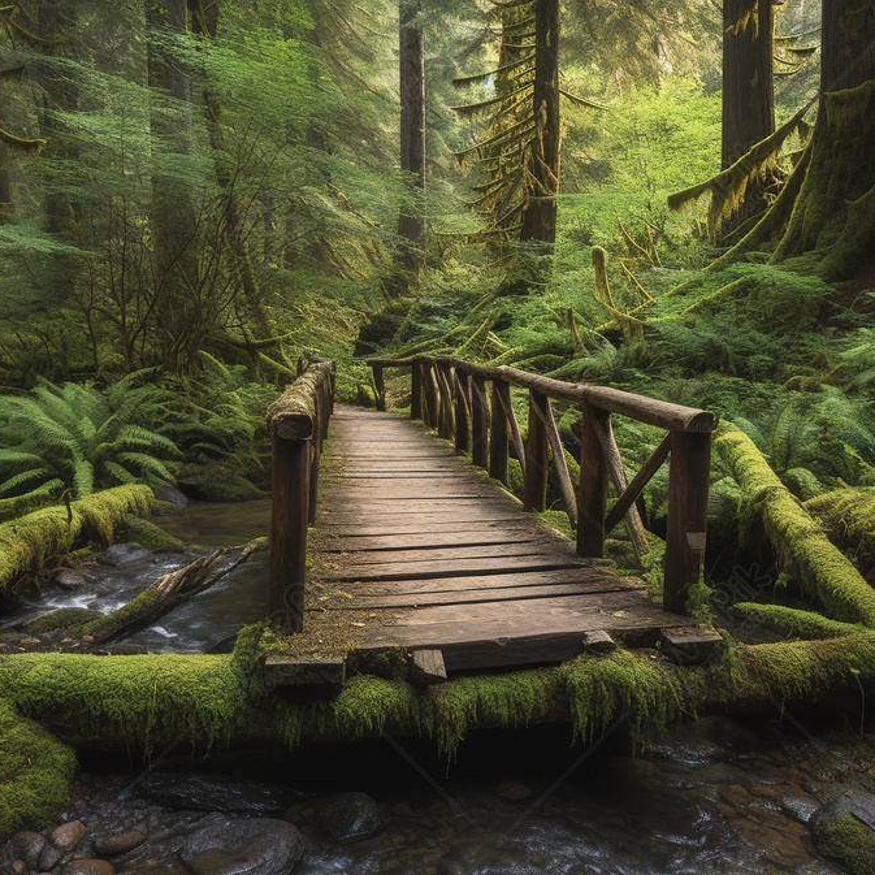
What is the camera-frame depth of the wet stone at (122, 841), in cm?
265.2
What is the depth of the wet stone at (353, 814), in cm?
287.5
